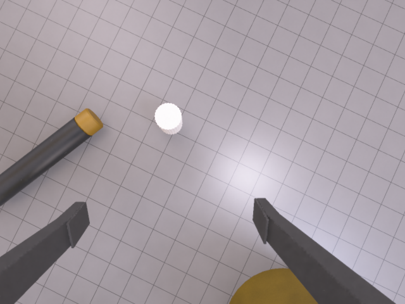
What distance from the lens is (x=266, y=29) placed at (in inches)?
7.29

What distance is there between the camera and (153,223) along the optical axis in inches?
6.79

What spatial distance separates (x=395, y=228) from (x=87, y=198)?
239mm

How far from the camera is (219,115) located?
7.07 inches

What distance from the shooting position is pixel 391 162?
0.188 meters

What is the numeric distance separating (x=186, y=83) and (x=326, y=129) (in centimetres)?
11.6

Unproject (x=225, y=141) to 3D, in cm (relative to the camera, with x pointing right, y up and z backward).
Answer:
(1.7, 0.8, -17.9)

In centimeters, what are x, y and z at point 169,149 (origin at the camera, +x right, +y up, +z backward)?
(-2.6, 0.2, -17.6)

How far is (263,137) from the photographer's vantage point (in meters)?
0.181

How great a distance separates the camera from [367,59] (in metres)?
0.190

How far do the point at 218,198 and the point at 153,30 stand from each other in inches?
5.62

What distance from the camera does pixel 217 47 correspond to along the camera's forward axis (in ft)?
0.597

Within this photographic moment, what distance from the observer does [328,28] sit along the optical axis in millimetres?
189

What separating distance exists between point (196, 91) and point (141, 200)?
0.314 ft

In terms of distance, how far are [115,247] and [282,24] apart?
0.721ft

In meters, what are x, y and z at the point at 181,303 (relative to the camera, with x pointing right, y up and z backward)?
(-0.016, -0.116, -0.171)

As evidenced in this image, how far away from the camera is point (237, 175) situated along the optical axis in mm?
179
